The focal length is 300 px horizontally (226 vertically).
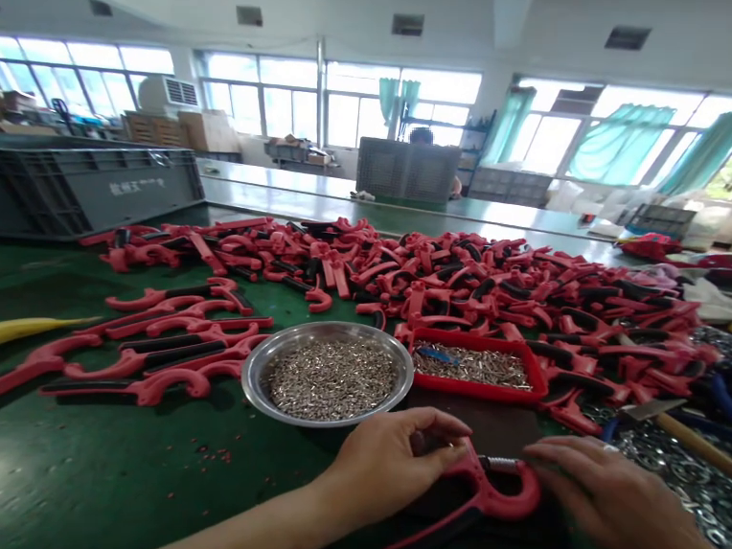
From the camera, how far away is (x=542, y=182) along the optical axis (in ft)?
17.109

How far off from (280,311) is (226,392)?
0.203 m

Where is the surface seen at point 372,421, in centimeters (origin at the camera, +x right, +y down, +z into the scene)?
(0.5, 14.9, 21.5)

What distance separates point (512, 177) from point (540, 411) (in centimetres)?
577.3

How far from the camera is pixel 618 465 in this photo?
18.7 centimetres

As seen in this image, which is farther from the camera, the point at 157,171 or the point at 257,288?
the point at 157,171

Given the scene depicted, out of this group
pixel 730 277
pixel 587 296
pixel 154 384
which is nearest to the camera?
pixel 154 384

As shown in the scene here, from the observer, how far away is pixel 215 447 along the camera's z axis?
28.2 cm

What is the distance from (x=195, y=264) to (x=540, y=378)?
2.320 ft

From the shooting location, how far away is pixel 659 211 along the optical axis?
4.549 metres

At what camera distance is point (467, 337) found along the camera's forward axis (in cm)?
41.8

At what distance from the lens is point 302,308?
0.537 m

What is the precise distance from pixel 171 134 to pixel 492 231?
6.038m

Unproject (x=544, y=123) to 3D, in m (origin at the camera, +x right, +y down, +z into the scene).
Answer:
(2.959, -3.284, 4.900)

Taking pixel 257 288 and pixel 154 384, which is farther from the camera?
pixel 257 288

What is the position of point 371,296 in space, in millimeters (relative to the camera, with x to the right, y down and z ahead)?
(13, 59, 596)

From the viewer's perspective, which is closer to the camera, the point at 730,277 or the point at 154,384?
the point at 154,384

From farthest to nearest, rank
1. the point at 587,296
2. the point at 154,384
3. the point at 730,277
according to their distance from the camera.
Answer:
the point at 730,277
the point at 587,296
the point at 154,384

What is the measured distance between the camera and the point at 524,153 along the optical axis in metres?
5.248

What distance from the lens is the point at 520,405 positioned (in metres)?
0.328

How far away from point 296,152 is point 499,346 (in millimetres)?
6636

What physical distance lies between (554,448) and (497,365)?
0.180 meters

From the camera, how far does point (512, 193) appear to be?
5.126m
